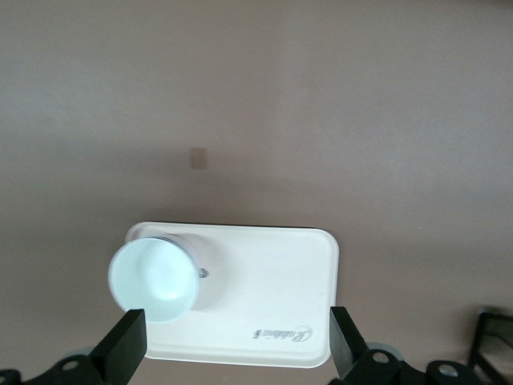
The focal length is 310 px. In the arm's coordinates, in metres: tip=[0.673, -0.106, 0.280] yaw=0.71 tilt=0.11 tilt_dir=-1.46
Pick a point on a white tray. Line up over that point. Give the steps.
White tray: at (260, 310)
Going straight down, the gripper lands at: (264, 204)
Error right in the picture ≈ -0.008 m
Error up in the picture ≈ -0.163 m
Picture right, in the arm's axes = (cos(yaw), sin(yaw)) = (cos(0.71), sin(0.71)) = (0.758, 0.652)
Picture up, in the arm's axes = (-sin(yaw), cos(yaw)) = (-0.652, 0.758)
Move = error right × picture right + error up × picture up = -0.008 × (0.758, 0.652) + (-0.163) × (-0.652, 0.758) = (0.100, -0.129) m
Target = tip + move = (0.673, -0.106) + (0.100, -0.129) = (0.773, -0.235) m
Distance to move = √(0.100² + (-0.129)²) = 0.163 m
Already lined up (within 0.02 m)? 0.163 ≥ 0.02, so no
